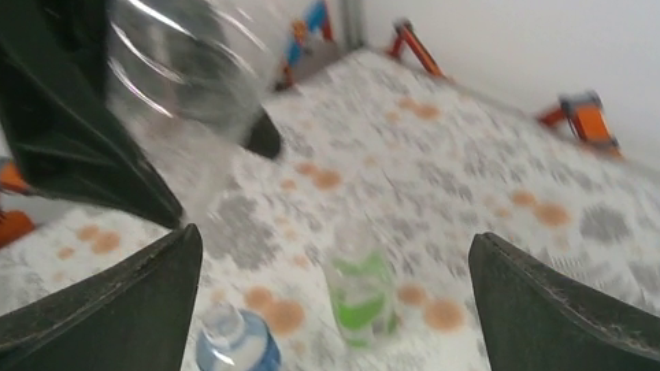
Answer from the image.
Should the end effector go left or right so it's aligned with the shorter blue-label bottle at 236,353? Left
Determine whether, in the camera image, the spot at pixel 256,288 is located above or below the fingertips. Below
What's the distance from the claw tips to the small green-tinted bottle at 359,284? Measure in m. 0.335 m
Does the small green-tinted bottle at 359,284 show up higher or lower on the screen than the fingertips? Lower
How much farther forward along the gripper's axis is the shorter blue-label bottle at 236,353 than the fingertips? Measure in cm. 8.1 cm
